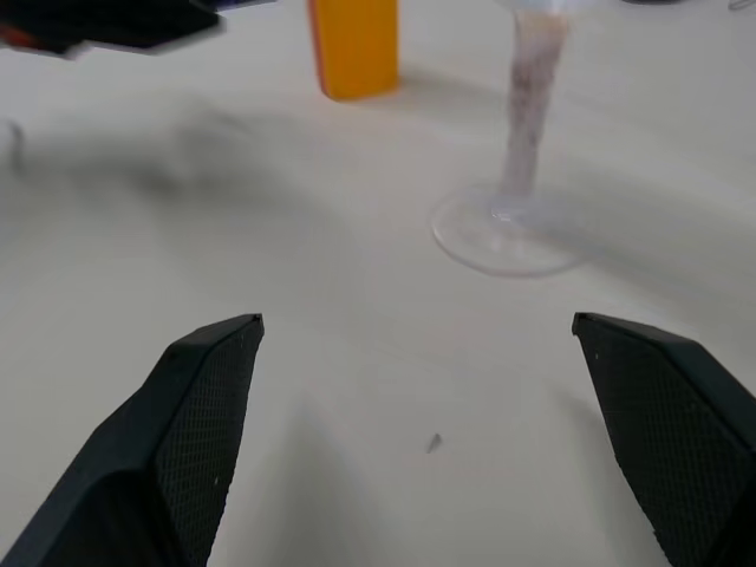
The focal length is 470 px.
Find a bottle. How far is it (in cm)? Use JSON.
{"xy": [356, 32], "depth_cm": 30.0}
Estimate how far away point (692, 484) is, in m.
0.07
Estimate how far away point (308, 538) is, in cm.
10.7
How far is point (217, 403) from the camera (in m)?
0.08
